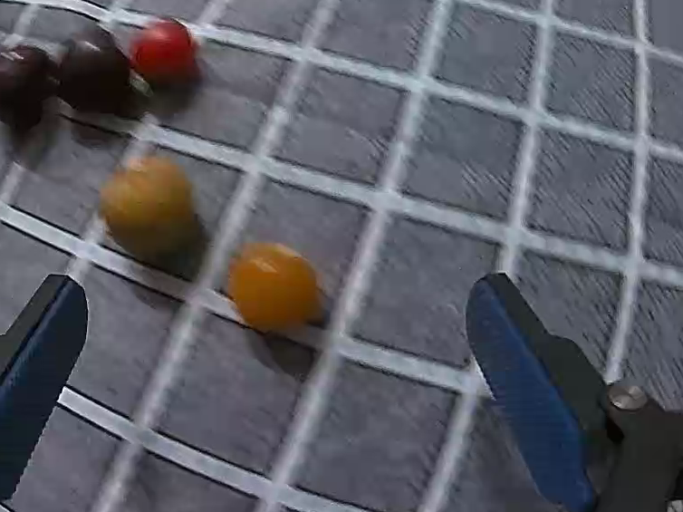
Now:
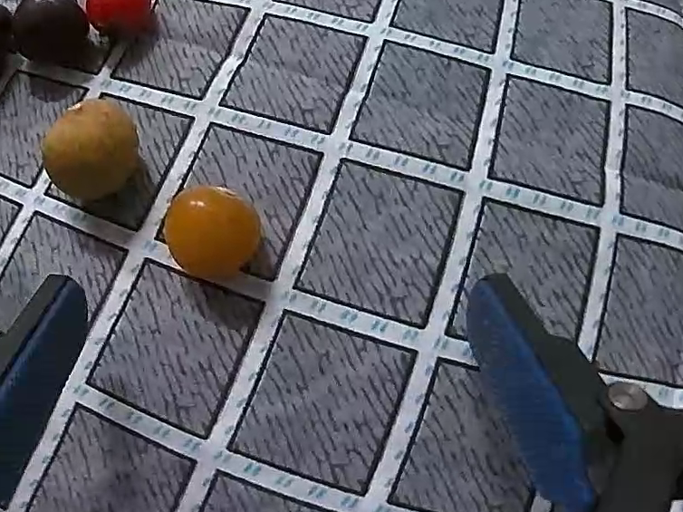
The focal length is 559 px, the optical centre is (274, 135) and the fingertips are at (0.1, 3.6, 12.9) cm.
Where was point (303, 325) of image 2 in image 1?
[357, 371]
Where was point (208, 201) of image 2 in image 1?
[269, 259]
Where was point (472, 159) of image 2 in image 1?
[509, 210]
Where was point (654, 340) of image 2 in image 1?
[671, 375]
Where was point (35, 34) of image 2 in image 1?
[81, 83]
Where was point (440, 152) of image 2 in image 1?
[480, 204]
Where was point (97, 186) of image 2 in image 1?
[158, 243]
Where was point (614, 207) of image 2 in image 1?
[637, 253]
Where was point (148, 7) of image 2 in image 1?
[191, 55]
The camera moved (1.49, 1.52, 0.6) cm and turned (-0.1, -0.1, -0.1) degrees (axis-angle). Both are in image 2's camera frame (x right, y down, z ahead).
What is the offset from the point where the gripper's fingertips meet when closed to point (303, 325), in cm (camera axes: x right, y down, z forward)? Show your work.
Same point in image 1: (357, 371)
Lens distortion: too large to triangulate
Estimated depth ~ 12.9 cm
Right of the camera ~ 0.7 cm
Down from the camera ~ 4.6 cm
From the fingertips = (right, down, depth) - fingertips = (0.7, 4.6, 12.9) - (0.1, 3.6, 12.9) = (0.6, 1.0, 0.0) cm
Is that point where the fingertips would close? yes
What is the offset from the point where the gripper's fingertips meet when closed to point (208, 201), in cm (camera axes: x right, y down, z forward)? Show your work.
Same point in image 1: (269, 259)
Lens distortion: small
Without the rotation = (269, 259) rotated by (0.1, 0.1, 0.1) degrees = (270, 258)
Disparity in x = 270 - 208 = 62 px
Pixels from centre = 270 - 274 = -4 px
Depth = (focal length * move right - pixels from centre * move ahead) / disparity = (559 * 1.49 - (-4) * 0.6) / 62 = (832.91 - (-2.4)) / 62 = 835.31 / 62 = 13.5 cm
Right of the camera = (x - centre x) * depth / focal length = (208 - 274) * 13.5 / 559 = -1.6 cm
Down from the camera = (y - centre y) * depth / focal length = (201 - 135) * 13.5 / 559 = 1.6 cm
From the fingertips = (right, down, depth) - fingertips = (-1.6, 1.6, 13.5) - (0.1, 3.6, 12.9) = (-1.7, -2.0, 0.6) cm
Is that point where the fingertips would close? no
